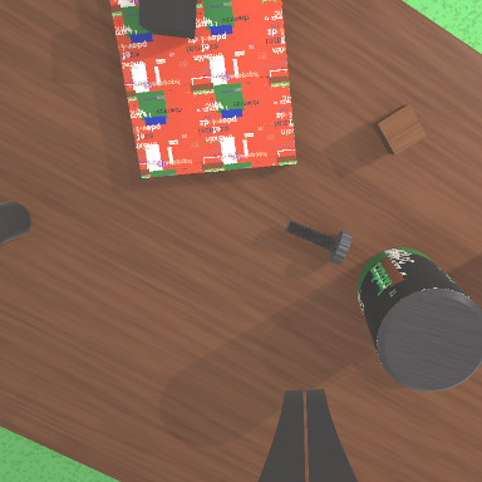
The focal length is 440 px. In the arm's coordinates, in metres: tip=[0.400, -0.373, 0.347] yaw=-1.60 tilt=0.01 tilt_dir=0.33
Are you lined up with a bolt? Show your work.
Bolt: pixel (323, 240)
Where the gripper would land: (300, 213)
Gap right in the image ≈ 0.019 m
Gap up in the image ≈ -0.018 m
Image right, in the arm's axes = (cos(yaw), sin(yaw)) = (cos(-1.60), sin(-1.60)) = (-0.029, -1.000)
Image up, in the arm's axes = (-sin(yaw), cos(yaw)) = (1.000, -0.029)
Move = gap right · image right + gap up · image up = 0.019 · (-0.029, -1.000) + (-0.018) · (1.000, -0.029) = (-0.019, -0.018) m
Target = tip + move = (0.400, -0.373) + (-0.019, -0.018) = (0.381, -0.391) m
Distance to move = √((-0.019)² + (-0.018)²) = 0.026 m
Lined up (within 0.02 m)? 0.026 ≥ 0.02, so no
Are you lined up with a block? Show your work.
Block: pixel (399, 129)
Where the gripper would land: (300, 213)
Gap right in the image ≈ 0.077 m
Gap up in the image ≈ 0.068 m
Image right, in the arm's axes = (cos(yaw), sin(yaw)) = (cos(-1.60), sin(-1.60)) = (-0.029, -1.000)
Image up, in the arm's axes = (-sin(yaw), cos(yaw)) = (1.000, -0.029)
Move = gap right · image right + gap up · image up = 0.077 · (-0.029, -1.000) + 0.068 · (1.000, -0.029) = (0.066, -0.079) m
Target = tip + move = (0.400, -0.373) + (0.066, -0.079) = (0.466, -0.452) m
Distance to move = √(0.066² + (-0.079)²) = 0.103 m
Lined up (within 0.02 m)? 0.103 ≥ 0.02, so no
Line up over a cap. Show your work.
Cap: pixel (4, 222)
Where the gripper would land: (300, 213)
Gap right in the image ≈ -0.231 m
Gap up in the image ≈ 0.004 m
Image right, in the arm's axes = (cos(yaw), sin(yaw)) = (cos(-1.60), sin(-1.60)) = (-0.029, -1.000)
Image up, in the arm's axes = (-sin(yaw), cos(yaw)) = (1.000, -0.029)
Move = gap right · image right + gap up · image up = -0.231 · (-0.029, -1.000) + 0.004 · (1.000, -0.029) = (0.011, 0.231) m
Target = tip + move = (0.400, -0.373) + (0.011, 0.231) = (0.411, -0.142) m
Distance to move = √(0.011² + 0.231²) = 0.231 m
Lined up to begin with (within 0.02 m)? 0.231 ≥ 0.02, so no
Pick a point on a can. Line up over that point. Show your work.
Can: pixel (421, 321)
Where the gripper would land: (300, 213)
Gap right in the image ≈ 0.076 m
Gap up in the image ≈ -0.051 m
Image right, in the arm's axes = (cos(yaw), sin(yaw)) = (cos(-1.60), sin(-1.60)) = (-0.029, -1.000)
Image up, in the arm's axes = (-sin(yaw), cos(yaw)) = (1.000, -0.029)
Move = gap right · image right + gap up · image up = 0.076 · (-0.029, -1.000) + (-0.051) · (1.000, -0.029) = (-0.053, -0.075) m
Target = tip + move = (0.400, -0.373) + (-0.053, -0.075) = (0.347, -0.448) m
Distance to move = √((-0.053)² + (-0.075)²) = 0.092 m
Lined up to begin with (within 0.02 m)? 0.092 ≥ 0.02, so no
